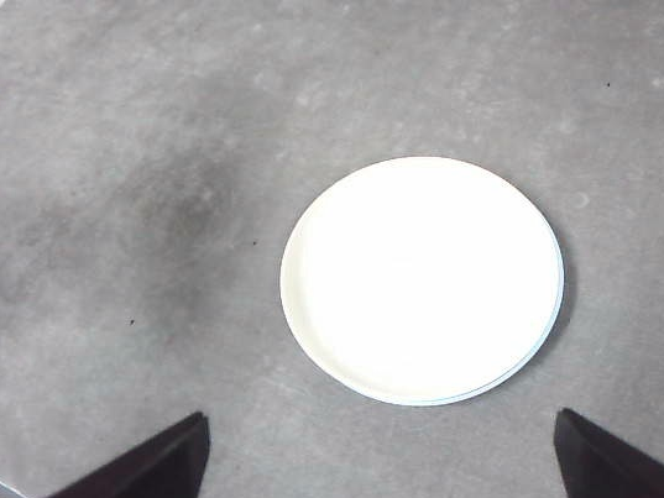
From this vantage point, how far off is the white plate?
~437 mm
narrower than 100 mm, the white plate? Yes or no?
No
